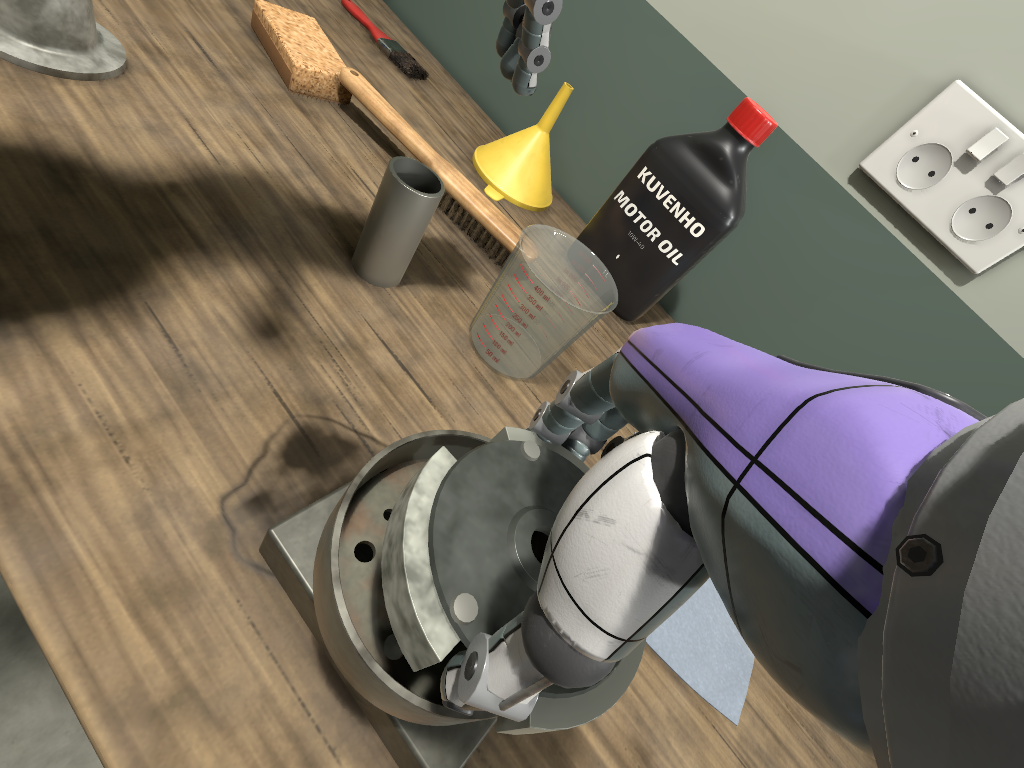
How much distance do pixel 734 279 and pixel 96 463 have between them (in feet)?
1.955

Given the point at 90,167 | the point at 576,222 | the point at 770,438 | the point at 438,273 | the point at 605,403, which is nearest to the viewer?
the point at 770,438

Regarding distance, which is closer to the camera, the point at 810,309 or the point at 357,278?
the point at 357,278

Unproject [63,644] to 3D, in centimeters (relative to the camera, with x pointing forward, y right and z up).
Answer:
(18.1, -17.1, -9.9)

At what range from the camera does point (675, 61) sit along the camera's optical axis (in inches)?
20.74

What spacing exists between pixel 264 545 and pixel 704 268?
548mm

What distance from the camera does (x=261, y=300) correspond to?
1.025 feet

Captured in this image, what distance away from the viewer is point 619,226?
50.3cm

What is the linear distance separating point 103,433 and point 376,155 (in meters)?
0.364

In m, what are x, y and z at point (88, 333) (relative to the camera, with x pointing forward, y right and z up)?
(0.247, -0.221, 0.026)

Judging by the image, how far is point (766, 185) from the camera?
0.514 m

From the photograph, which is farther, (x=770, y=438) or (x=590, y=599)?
(x=590, y=599)

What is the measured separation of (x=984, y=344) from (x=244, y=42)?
0.779m

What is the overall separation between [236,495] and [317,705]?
106mm

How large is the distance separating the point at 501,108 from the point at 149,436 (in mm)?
629

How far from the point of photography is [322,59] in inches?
18.62

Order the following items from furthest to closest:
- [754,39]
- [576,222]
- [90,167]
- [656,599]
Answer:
[576,222] → [754,39] → [90,167] → [656,599]

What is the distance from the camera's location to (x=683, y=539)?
82 mm

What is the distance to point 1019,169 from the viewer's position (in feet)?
1.281

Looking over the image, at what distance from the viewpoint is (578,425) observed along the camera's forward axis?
0.616ft

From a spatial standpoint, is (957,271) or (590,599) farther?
(957,271)

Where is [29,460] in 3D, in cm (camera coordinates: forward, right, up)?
(20.6, -21.0, -3.3)

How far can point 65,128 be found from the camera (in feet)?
1.016
